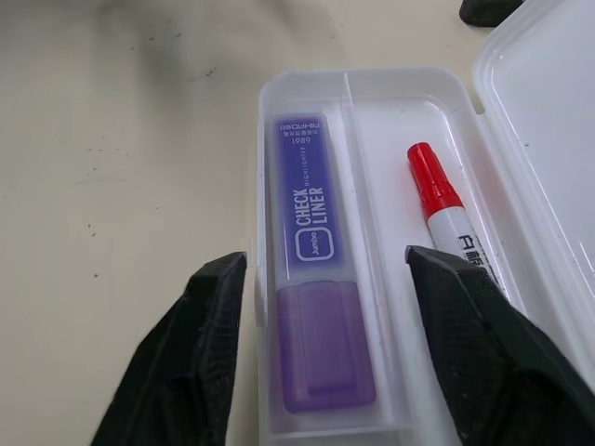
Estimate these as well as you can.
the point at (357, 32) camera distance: 20.0cm
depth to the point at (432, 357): 8.8cm
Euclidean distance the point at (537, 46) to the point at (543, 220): 6.8cm
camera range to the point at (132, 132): 16.4cm
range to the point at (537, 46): 13.6cm
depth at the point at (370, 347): 11.6cm
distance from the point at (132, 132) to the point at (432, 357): 14.9cm
